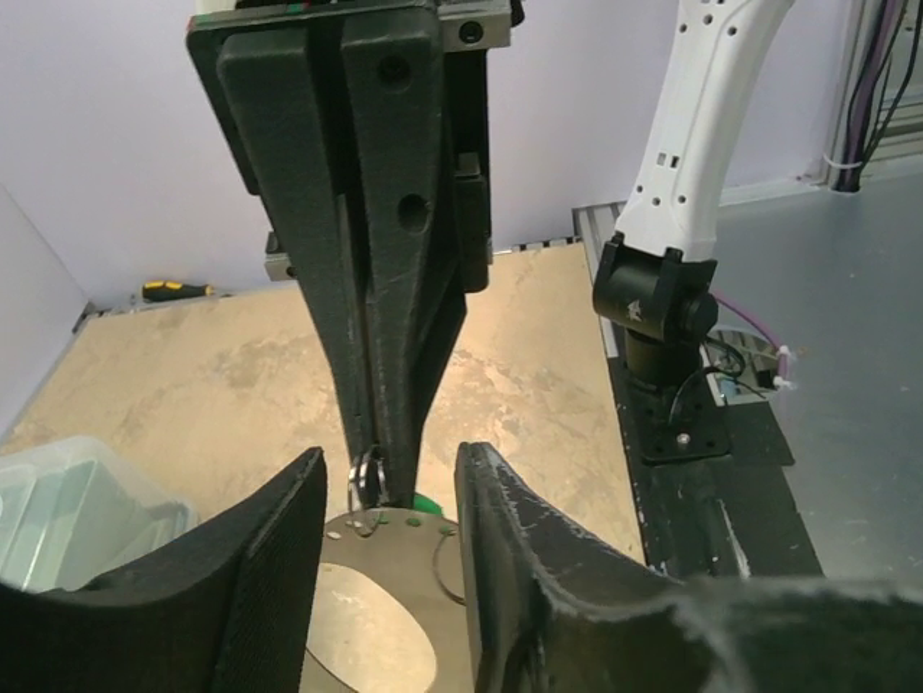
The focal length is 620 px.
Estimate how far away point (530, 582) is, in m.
0.07
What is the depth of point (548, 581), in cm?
7.3
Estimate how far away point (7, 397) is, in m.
0.79
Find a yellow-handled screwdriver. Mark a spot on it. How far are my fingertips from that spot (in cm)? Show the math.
Where the fingertips would meet: pixel (400, 453), depth ≈ 14.8 cm
Yellow-handled screwdriver: pixel (162, 292), depth ≈ 91.0 cm
Ahead = object depth - fingertip depth = 91.0 - 14.8 = 76.2 cm
Right of the fingertips ≈ -39.2 cm
Down from the fingertips ≈ -11.2 cm
Straight-line distance = √(ahead² + right² + down²) = √(76.2² + (-39.2)² + (-11.2)²) = 86.4 cm
